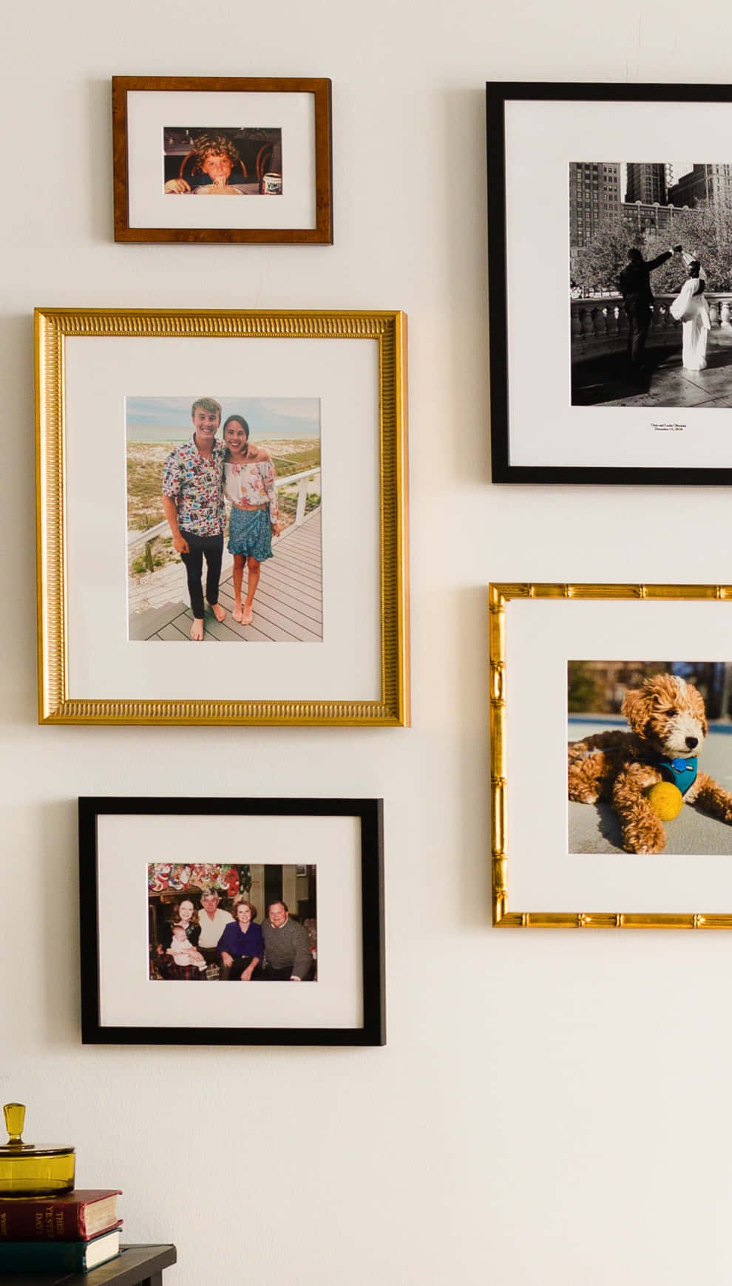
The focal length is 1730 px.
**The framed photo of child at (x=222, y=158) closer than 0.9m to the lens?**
No.

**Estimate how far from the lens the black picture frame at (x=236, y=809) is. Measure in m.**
1.81

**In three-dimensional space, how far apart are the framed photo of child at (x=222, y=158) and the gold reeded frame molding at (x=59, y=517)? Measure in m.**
0.41

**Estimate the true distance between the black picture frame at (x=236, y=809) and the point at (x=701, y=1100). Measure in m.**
0.57

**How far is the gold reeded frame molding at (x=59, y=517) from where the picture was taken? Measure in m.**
1.81

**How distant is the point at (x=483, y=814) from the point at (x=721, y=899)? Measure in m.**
0.26

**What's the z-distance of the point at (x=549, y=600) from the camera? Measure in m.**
1.81

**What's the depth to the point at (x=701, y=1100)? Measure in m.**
1.80

